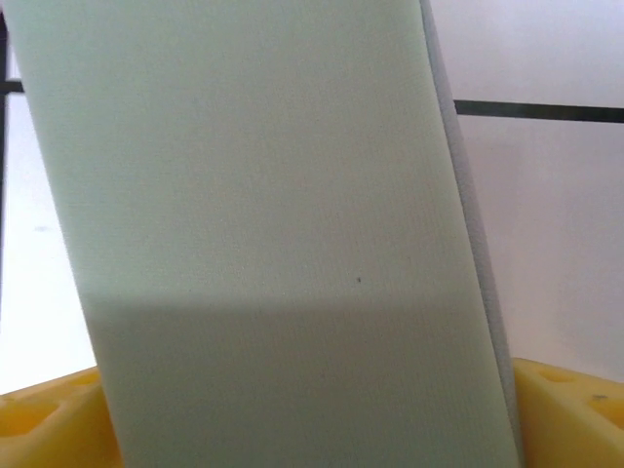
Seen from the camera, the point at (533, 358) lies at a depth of 4 inches.
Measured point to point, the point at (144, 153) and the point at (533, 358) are 4 inches apart.
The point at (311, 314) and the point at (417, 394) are 1 inch apart.
